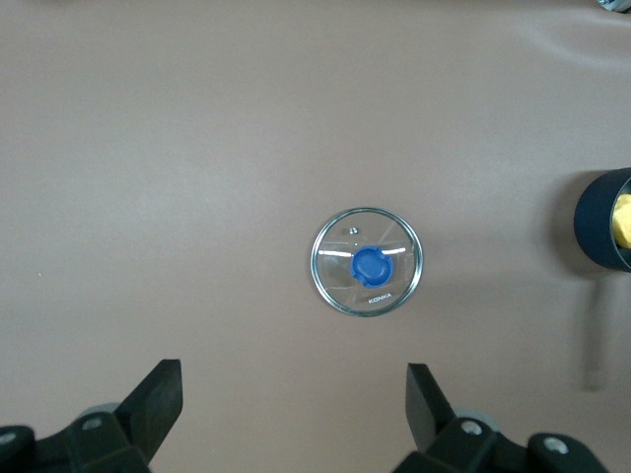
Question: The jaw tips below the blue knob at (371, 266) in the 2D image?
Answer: Yes.

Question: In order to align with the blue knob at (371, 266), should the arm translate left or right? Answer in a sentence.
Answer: To bring the tool in line with the blue knob at (371, 266), nudge it right.

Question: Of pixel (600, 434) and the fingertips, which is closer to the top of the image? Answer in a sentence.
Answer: The fingertips are closer to the top edge than pixel (600, 434).

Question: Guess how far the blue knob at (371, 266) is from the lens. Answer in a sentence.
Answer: The blue knob at (371, 266) lies at roughly 54.7 cm from the camera.

